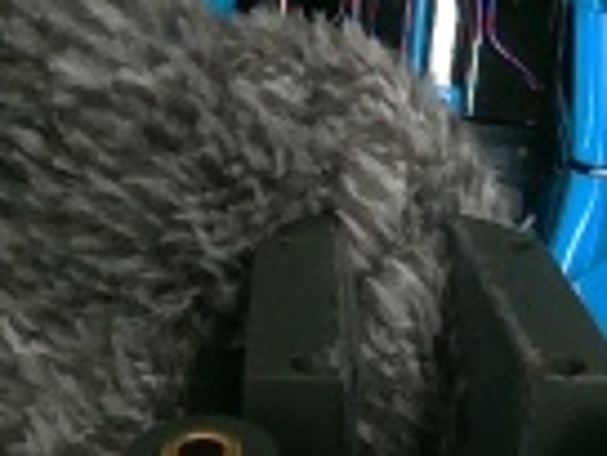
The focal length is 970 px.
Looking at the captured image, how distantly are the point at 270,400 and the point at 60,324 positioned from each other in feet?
0.104

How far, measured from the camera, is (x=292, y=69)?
10.1 centimetres

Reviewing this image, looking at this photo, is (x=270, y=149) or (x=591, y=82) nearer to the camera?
(x=270, y=149)

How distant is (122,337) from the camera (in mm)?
95

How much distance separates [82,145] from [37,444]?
0.029m

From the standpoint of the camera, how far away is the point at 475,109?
0.428 ft

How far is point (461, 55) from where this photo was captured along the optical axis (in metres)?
0.132

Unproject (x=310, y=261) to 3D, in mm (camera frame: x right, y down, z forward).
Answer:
(1, 3, 89)

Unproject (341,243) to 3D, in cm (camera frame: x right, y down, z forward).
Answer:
(0.4, 0.2, 9.3)

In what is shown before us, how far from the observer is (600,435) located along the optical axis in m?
0.074

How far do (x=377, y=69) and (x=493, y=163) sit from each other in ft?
0.105

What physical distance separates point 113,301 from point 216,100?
0.022 metres

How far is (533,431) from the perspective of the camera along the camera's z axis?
74mm

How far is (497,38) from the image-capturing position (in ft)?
0.443

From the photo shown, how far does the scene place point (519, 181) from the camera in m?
0.128

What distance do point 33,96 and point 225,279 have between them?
0.026m

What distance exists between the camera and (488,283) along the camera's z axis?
0.086 m

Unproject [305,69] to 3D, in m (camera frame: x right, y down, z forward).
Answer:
(0.000, -0.016, 0.101)

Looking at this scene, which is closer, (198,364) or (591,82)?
(198,364)

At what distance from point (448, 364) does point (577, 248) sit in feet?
0.114
